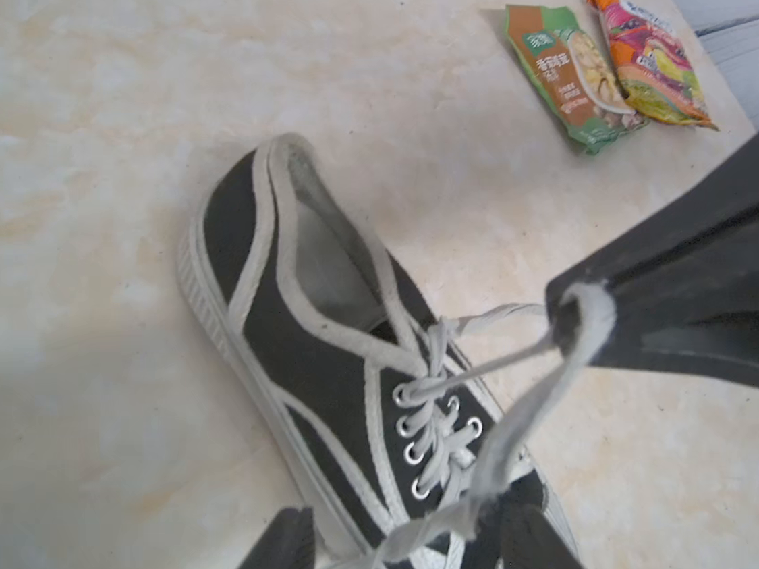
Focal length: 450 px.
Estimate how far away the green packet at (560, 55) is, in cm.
39.9
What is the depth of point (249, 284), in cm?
16.9
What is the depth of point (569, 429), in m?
0.275
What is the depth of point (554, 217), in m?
0.344
